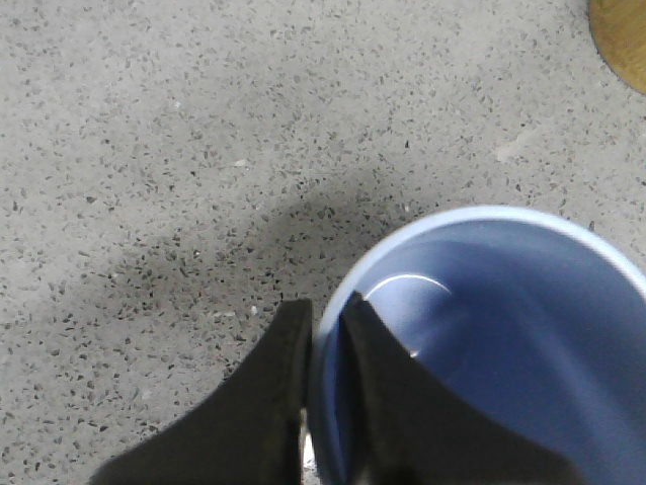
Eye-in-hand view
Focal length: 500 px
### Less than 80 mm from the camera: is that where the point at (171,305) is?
no

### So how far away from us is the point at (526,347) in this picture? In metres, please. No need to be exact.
0.16

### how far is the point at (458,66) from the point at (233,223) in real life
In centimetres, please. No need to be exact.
13

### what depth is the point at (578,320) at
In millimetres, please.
142

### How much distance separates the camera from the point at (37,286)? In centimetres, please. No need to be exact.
19

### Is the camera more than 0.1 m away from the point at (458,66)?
yes

